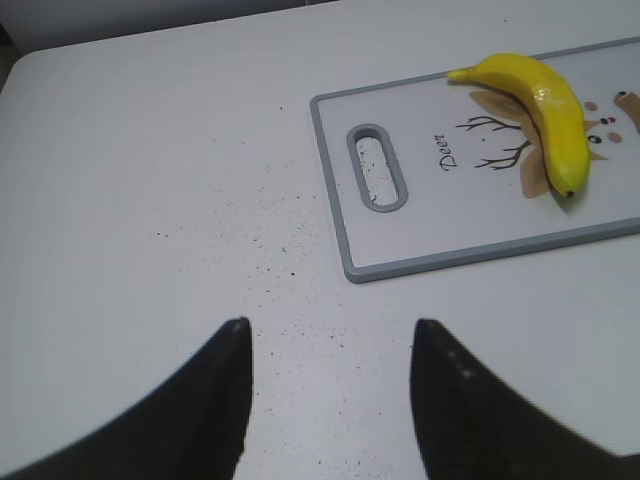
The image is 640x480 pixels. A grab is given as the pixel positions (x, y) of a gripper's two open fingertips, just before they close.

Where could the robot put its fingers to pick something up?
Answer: [[500, 122], [587, 107]]

